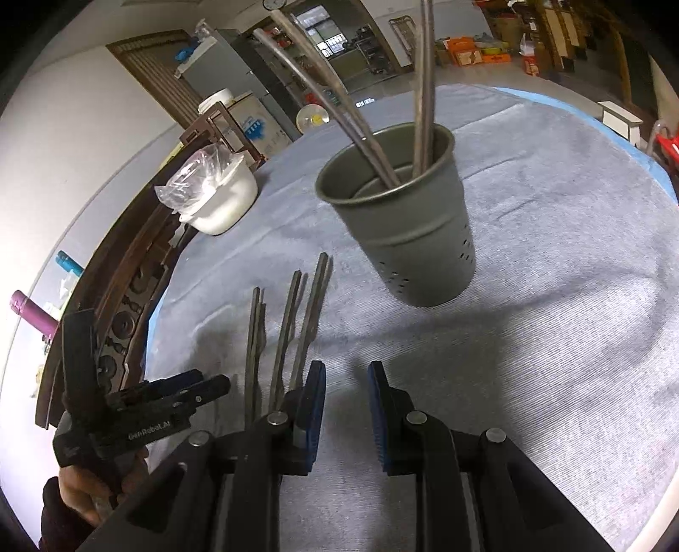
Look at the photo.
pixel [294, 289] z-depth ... 25.0 cm.
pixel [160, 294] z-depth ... 51.0 cm.
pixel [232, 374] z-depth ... 23.9 cm.
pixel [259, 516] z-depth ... 3.9 cm.
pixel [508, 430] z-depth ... 11.0 cm.
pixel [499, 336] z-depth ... 14.1 cm.
